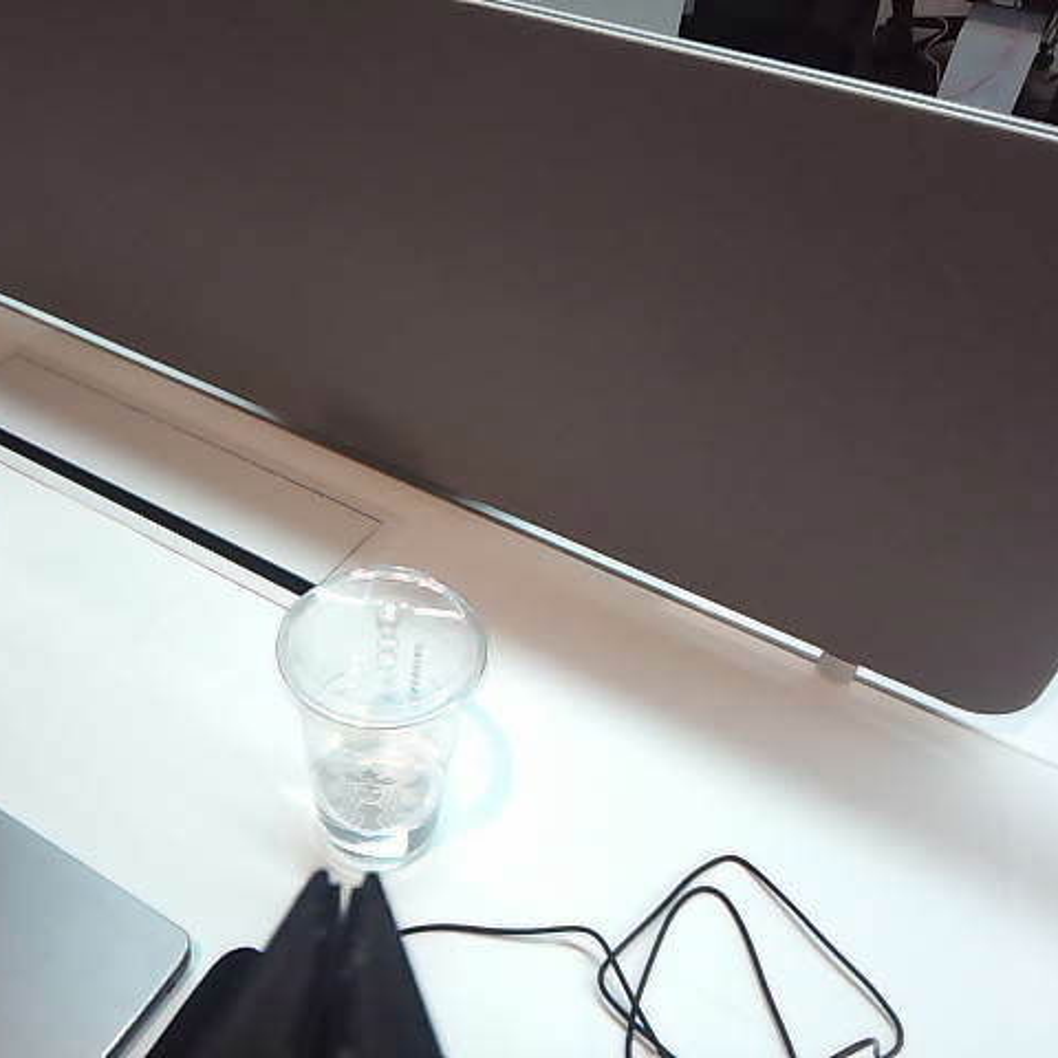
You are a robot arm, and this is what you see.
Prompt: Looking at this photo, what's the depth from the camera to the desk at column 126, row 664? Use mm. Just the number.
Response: 626

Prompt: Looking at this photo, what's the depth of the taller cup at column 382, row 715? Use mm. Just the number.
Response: 428

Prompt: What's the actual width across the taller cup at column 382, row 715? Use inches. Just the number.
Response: 3.1

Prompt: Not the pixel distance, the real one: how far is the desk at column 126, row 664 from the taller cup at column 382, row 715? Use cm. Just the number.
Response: 26.2

